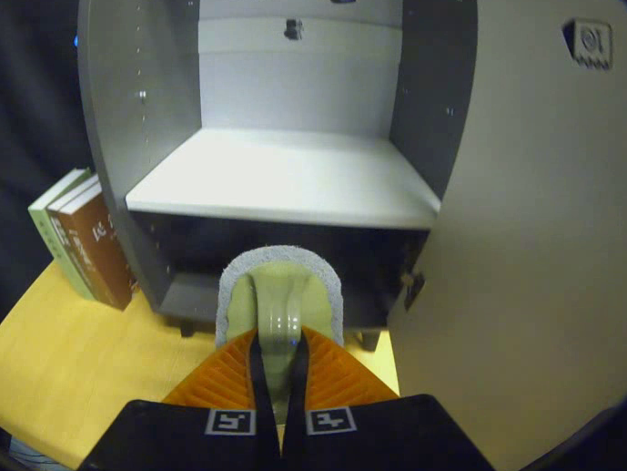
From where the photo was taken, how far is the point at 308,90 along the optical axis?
0.424m

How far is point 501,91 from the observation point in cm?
16.2

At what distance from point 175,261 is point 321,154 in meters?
0.271

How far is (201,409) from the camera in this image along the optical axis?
0.235 ft

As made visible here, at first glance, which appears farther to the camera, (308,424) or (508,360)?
(508,360)

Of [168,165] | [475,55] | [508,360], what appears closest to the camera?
[508,360]

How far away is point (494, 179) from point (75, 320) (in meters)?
0.663

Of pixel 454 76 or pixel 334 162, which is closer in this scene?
pixel 454 76

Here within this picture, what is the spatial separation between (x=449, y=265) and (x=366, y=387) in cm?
19.0

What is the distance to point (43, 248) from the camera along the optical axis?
2.251ft

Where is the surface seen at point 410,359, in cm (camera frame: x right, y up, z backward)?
(11.3, -16.2, -30.0)

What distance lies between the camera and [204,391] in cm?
8.8

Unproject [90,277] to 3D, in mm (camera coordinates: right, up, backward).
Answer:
(-372, -92, -399)

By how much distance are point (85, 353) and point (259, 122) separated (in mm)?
558

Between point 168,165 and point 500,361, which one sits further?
point 168,165

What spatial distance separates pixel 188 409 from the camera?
0.070m

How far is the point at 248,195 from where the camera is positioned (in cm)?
28.8

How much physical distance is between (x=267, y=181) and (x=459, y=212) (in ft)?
0.650

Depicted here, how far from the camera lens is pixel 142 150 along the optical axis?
0.281m

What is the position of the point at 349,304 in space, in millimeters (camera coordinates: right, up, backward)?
(51, -109, -397)

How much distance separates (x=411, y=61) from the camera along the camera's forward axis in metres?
0.344

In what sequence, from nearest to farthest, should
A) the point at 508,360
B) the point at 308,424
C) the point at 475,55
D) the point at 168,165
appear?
the point at 308,424 < the point at 508,360 < the point at 475,55 < the point at 168,165

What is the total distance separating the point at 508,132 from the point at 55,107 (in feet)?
2.760
